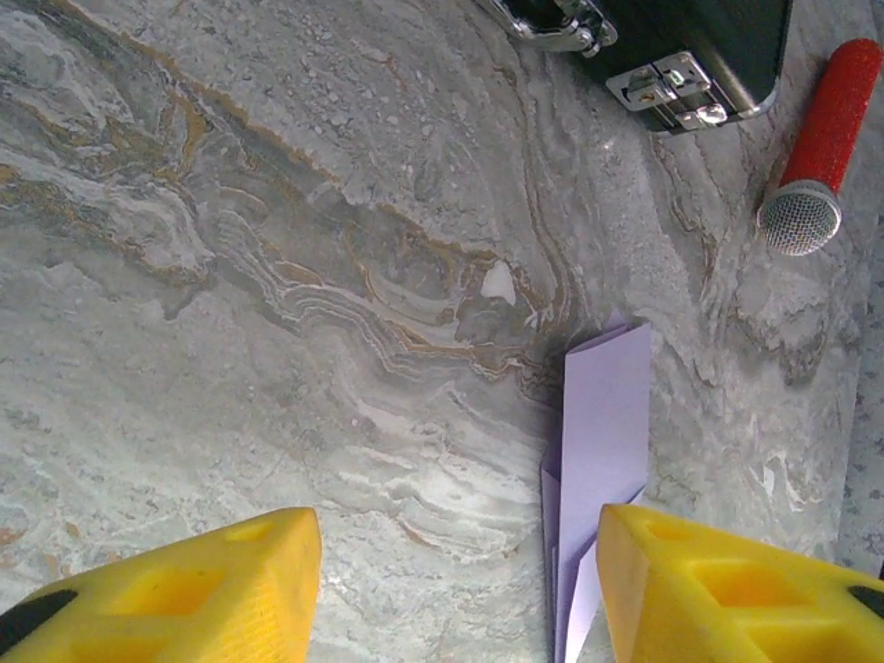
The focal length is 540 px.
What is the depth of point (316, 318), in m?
0.187
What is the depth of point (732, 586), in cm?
7.1
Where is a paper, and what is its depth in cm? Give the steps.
Location: (594, 468)
Edge pixels: (589, 628), (598, 337)
Apparent size = sqrt((598 - 589)^2 + (628 - 337)^2) = 291 px
Physical size ≈ 16.5 cm
Distance = focal length * physical size / apparent size = 540 * 16.5 / 291 = 30.6 cm
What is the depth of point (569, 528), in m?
0.280
